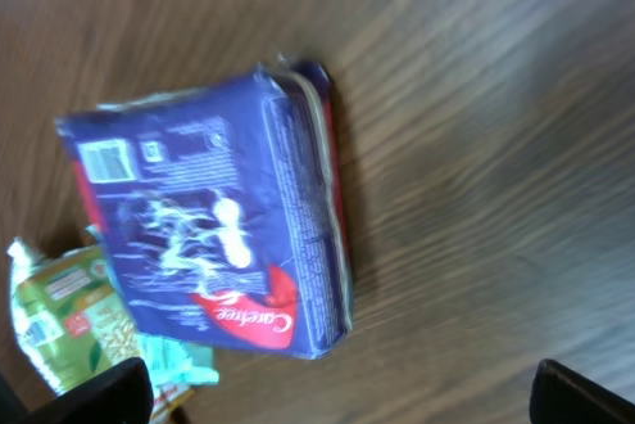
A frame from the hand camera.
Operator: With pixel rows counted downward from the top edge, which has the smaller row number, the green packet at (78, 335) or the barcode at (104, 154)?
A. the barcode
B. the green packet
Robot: A
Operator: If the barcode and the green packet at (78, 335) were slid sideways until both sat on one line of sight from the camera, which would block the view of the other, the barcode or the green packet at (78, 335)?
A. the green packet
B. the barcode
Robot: B
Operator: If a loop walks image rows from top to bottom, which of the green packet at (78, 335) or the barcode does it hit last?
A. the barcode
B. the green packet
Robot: B
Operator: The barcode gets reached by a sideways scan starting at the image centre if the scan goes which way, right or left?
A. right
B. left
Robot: B
